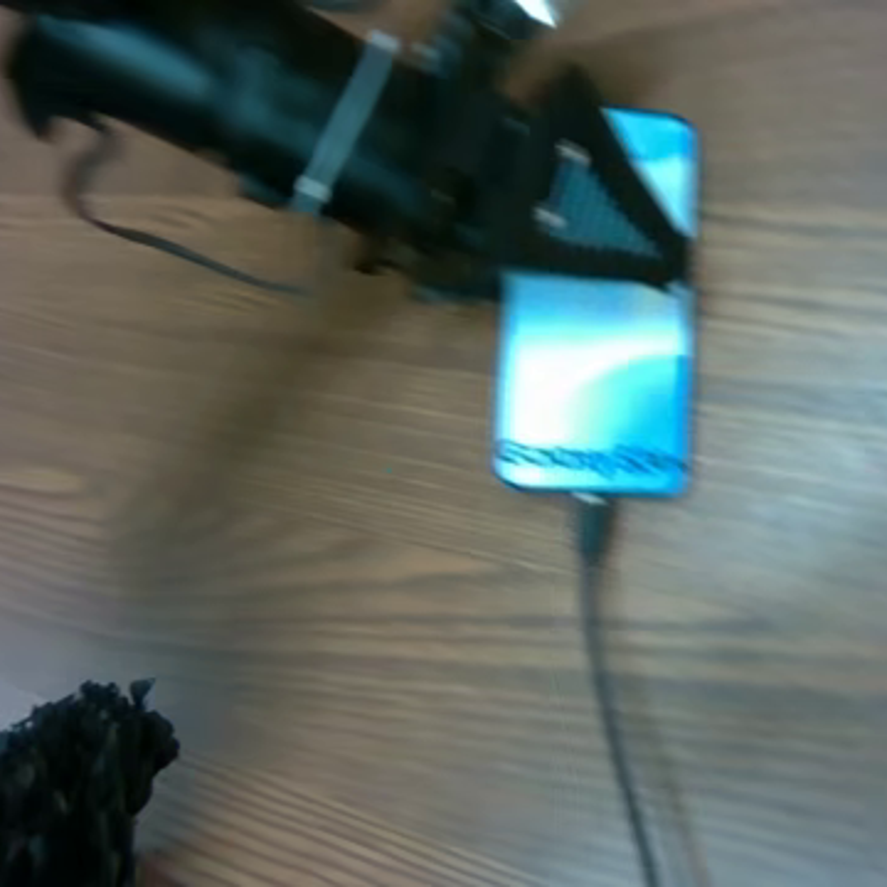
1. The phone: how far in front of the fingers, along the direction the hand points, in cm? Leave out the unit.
22.8
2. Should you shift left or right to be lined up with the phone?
right
